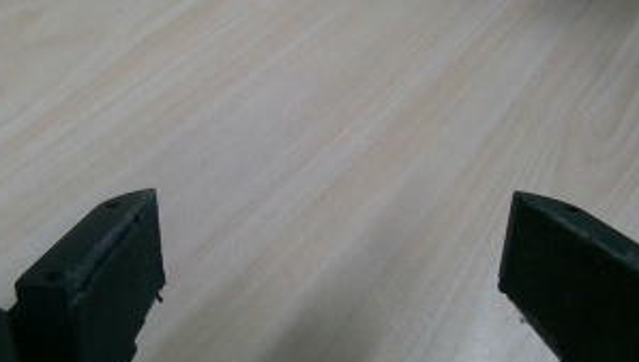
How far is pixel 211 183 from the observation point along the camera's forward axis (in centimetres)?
14.6

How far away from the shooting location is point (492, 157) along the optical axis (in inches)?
6.94

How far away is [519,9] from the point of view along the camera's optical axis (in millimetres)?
226

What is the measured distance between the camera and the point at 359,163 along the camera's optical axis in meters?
0.162

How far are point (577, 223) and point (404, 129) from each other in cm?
9.7

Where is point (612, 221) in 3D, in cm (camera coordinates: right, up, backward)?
(10.5, -1.5, -17.4)

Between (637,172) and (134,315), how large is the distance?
193 mm

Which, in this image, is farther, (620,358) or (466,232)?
(466,232)

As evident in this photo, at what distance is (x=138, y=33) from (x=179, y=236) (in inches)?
3.27

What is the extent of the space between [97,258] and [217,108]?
0.322ft

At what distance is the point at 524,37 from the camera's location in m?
0.216

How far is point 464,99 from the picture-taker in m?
0.188

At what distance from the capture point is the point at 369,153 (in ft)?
0.541

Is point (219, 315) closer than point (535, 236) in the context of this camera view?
No

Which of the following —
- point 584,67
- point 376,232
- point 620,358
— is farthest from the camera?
point 584,67

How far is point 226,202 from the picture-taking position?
143 millimetres

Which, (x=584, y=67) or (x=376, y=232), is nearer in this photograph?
(x=376, y=232)

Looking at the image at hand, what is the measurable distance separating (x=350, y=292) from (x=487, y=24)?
145 mm

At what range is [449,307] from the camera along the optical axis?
0.143m

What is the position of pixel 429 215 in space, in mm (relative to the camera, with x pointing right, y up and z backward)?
(36, -12, -158)

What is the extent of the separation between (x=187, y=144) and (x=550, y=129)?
0.140 m

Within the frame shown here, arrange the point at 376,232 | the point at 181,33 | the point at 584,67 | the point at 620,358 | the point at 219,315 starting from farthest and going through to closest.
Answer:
the point at 584,67 > the point at 181,33 > the point at 376,232 > the point at 219,315 > the point at 620,358

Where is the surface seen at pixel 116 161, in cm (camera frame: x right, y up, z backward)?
(-6.4, 0.6, -14.2)
